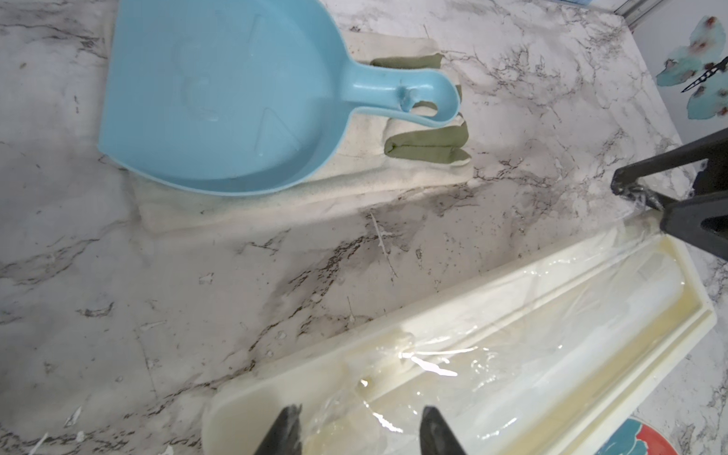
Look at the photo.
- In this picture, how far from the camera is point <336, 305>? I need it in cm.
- 19.6 centimetres
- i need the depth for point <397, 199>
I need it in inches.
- 9.4 inches
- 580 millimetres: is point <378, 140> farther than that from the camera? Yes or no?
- No
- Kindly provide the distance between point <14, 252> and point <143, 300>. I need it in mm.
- 56 millimetres
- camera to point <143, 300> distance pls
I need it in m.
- 0.153 metres
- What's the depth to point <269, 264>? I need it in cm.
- 18.5 centimetres
